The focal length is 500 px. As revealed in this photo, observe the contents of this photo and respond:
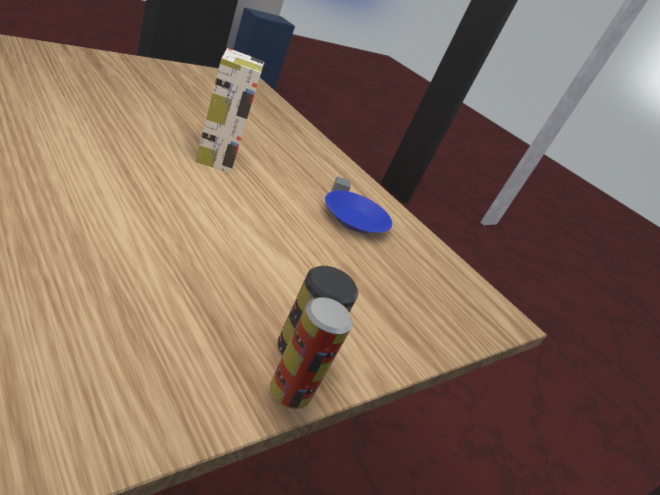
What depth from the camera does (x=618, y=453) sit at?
1.881m

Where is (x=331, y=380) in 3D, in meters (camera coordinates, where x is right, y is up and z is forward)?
(0.002, -0.169, 0.637)

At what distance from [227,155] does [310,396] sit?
1.803 feet

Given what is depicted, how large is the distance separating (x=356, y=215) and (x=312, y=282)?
1.513ft

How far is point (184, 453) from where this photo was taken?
1.583 ft

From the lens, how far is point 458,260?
103.9 centimetres

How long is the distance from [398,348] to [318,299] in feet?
0.816

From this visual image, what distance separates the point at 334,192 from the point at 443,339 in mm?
382

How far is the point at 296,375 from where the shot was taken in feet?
1.788

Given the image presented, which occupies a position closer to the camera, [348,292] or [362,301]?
[348,292]

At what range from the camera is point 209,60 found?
2.227 metres

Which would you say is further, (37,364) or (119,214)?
(119,214)

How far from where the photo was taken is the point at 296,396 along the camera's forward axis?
560mm

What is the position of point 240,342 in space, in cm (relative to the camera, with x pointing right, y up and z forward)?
(-11.4, -12.0, 62.9)

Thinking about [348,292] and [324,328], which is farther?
[348,292]

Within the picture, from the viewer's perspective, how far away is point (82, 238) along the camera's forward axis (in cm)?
67.0

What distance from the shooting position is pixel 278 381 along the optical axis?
565 millimetres
